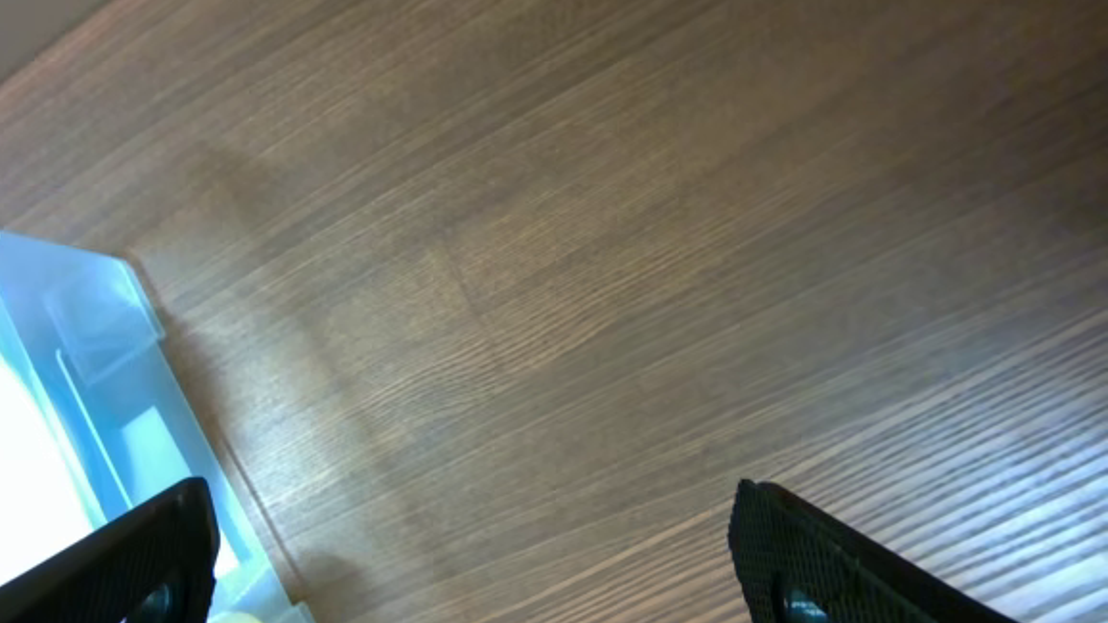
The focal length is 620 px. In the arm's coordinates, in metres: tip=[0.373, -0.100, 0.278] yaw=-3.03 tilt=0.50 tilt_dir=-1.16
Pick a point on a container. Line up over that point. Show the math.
Container: at (6, 296)
Going straight down, the gripper lands at: (566, 362)
Offset right in the image ~ -0.279 m
Offset up in the image ~ 0.037 m
Image right, in the arm's axes = (cos(yaw), sin(yaw)) = (cos(-3.03), sin(-3.03)) = (-0.994, -0.111)
Image up, in the arm's axes = (-sin(yaw), cos(yaw)) = (0.111, -0.994)
Move = offset right * image right + offset up * image up = -0.279 * (-0.994, -0.111) + 0.037 * (0.111, -0.994) = (0.281, -0.006) m
Goal = tip + move = (0.373, -0.100) + (0.281, -0.006) = (0.654, -0.106) m
Length of the move = sqrt(0.281**2 + (-0.006)**2) = 0.281 m
Lined up before moving (within 0.02 m)? 0.281 >= 0.02, so no
